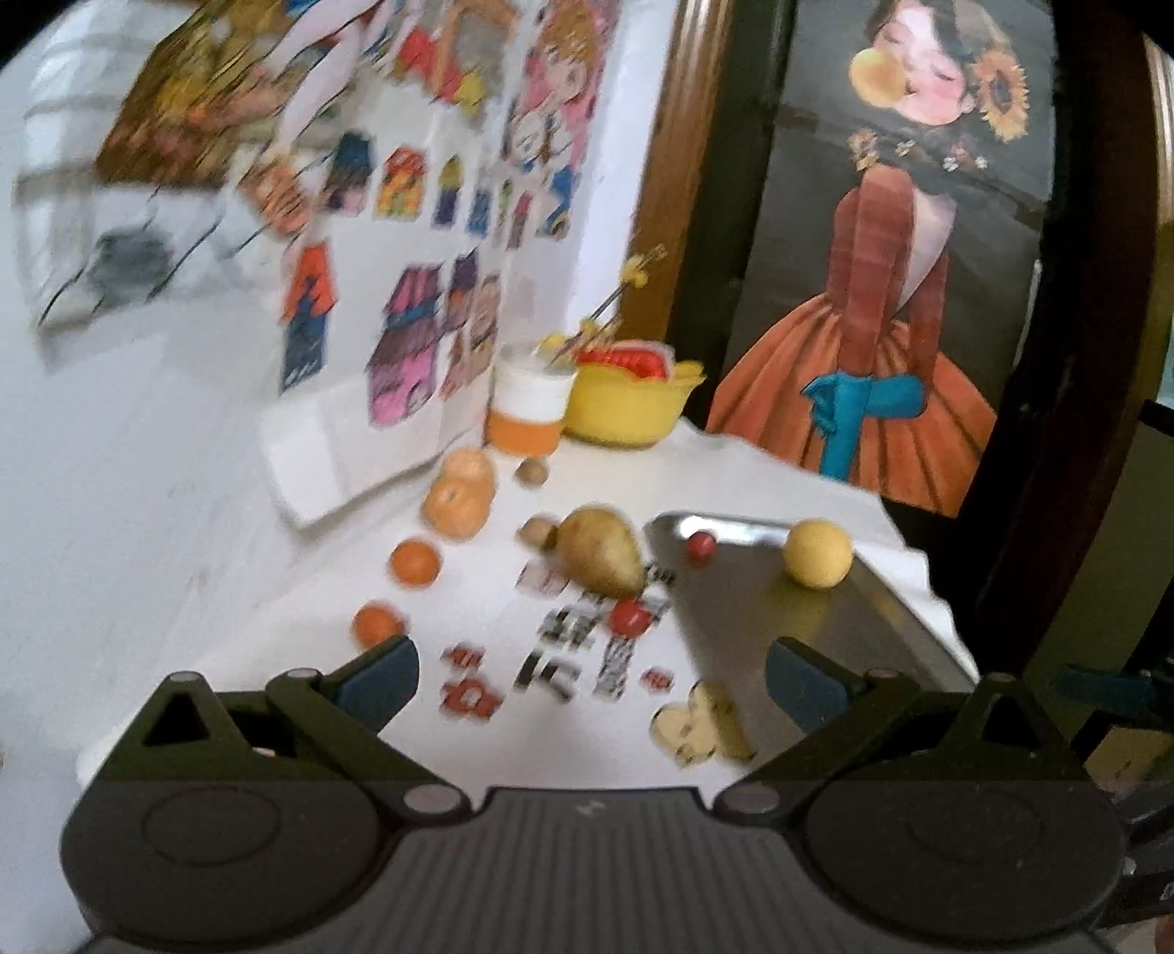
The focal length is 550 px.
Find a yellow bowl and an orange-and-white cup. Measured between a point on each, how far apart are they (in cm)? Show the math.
Yellow bowl: pixel (617, 409), depth: about 59.7 cm
Orange-and-white cup: pixel (532, 392), depth: about 52.5 cm
Difference in the image plane: about 8.7 cm
Depth difference = 59.7 - 52.5 = 7.2 cm
Distance = sqrt(difference in the image plane^2 + depth difference^2) = sqrt(8.7^2 + 7.2^2) = 11.3 cm
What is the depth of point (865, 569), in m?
0.451
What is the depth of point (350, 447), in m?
0.318
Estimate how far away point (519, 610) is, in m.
0.332
